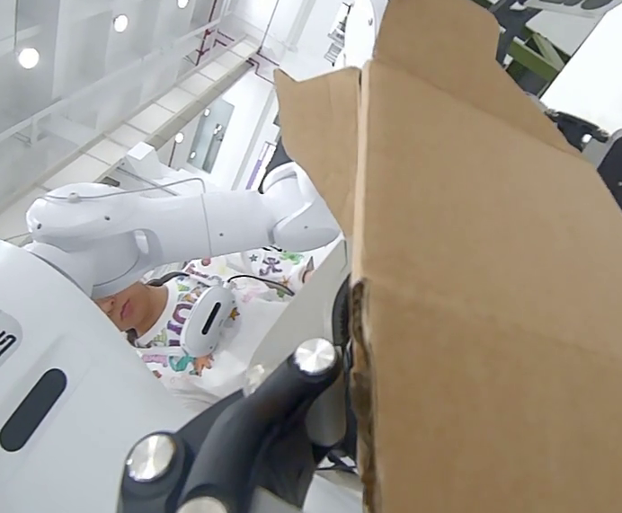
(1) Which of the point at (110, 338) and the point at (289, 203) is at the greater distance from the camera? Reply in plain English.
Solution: My answer is the point at (289, 203).
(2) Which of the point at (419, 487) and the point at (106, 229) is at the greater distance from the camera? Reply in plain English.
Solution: My answer is the point at (106, 229).
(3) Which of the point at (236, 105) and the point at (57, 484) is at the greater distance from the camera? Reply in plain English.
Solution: My answer is the point at (236, 105).
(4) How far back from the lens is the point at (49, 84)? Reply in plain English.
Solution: It's 188.7 inches away.
